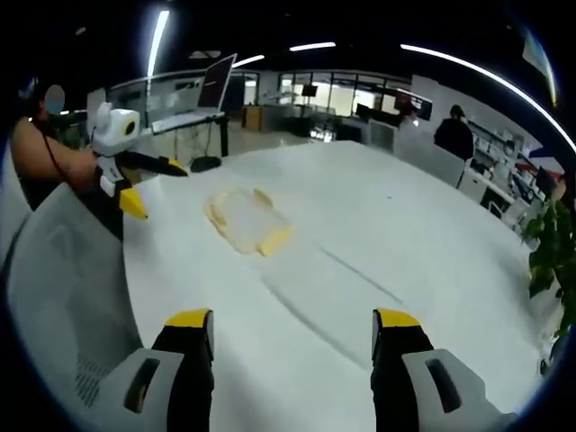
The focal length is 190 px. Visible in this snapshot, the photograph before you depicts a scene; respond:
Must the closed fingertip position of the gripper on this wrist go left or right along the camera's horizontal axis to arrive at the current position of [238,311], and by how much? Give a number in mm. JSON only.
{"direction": "left", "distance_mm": 71}

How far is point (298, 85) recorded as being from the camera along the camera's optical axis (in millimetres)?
4441

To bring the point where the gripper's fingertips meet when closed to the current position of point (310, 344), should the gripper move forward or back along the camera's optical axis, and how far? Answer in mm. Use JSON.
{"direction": "forward", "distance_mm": 45}

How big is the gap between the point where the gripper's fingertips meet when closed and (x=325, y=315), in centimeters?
9.9

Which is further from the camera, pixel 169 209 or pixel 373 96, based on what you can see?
pixel 373 96

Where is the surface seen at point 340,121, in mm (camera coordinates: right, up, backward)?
(1162, 2318, -3902)

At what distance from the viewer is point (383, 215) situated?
396 mm

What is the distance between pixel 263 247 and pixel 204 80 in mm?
902

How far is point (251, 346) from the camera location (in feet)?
0.542

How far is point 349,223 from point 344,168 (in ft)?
1.087

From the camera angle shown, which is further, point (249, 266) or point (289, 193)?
point (289, 193)

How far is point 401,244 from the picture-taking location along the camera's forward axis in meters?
0.319

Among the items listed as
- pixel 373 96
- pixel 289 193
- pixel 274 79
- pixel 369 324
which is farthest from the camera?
pixel 274 79

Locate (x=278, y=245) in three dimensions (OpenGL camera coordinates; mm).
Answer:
(-19, -38, -293)

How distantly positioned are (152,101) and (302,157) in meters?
5.312

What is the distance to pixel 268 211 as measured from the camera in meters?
0.360

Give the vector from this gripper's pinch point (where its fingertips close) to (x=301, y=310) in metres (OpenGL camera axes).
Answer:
(0.002, -0.051, -0.079)

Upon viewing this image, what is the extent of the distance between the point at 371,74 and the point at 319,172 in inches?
202.25

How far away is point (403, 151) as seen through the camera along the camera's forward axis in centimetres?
165.0

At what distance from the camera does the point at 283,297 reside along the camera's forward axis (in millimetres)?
220

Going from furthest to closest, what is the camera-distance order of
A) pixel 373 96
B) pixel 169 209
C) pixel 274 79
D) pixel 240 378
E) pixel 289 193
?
1. pixel 274 79
2. pixel 373 96
3. pixel 289 193
4. pixel 169 209
5. pixel 240 378

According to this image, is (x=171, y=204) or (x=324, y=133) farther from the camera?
(x=324, y=133)

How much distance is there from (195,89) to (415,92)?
572.7 centimetres

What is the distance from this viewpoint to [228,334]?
17.2cm

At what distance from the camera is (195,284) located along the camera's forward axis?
217 mm

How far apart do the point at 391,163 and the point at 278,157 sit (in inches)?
22.38

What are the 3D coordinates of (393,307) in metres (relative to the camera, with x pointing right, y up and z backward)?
(0.139, -0.117, -0.211)
